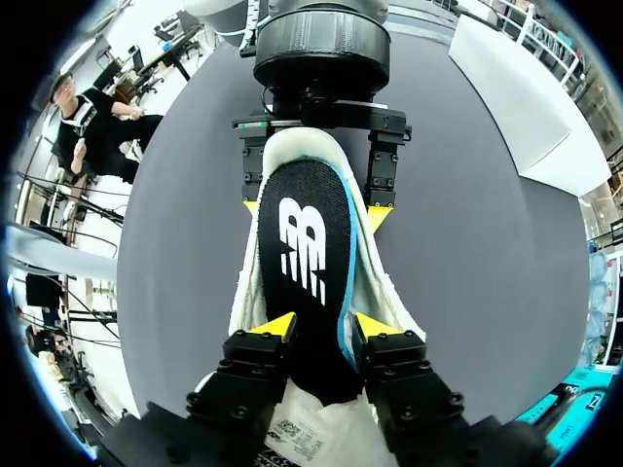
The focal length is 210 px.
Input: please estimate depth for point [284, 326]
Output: That's 92 mm.
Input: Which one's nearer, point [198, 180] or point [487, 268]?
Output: That would be point [487, 268].
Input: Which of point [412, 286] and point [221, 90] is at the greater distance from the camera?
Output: I think point [221, 90].
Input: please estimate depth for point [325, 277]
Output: About 101 mm.
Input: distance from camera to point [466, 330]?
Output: Somewhere near 168 mm.
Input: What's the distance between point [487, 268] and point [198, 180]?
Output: ~381 mm
